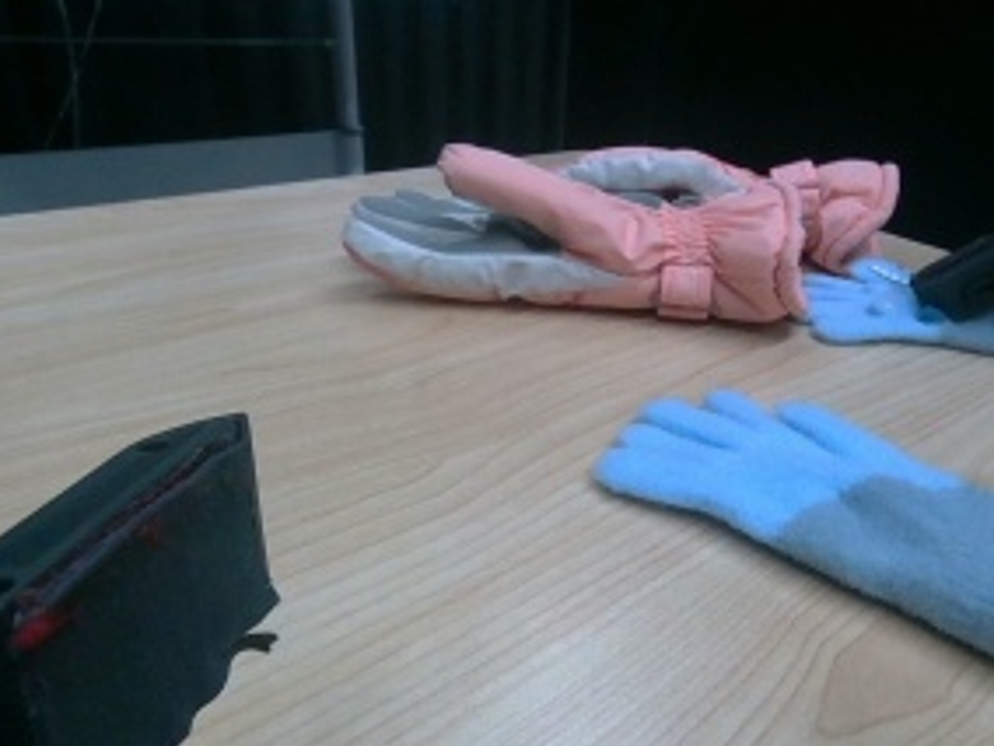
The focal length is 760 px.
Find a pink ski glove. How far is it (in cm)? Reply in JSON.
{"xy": [652, 229], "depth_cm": 32.3}
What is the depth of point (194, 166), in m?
1.50
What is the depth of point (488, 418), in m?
0.26
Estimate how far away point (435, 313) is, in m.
0.33
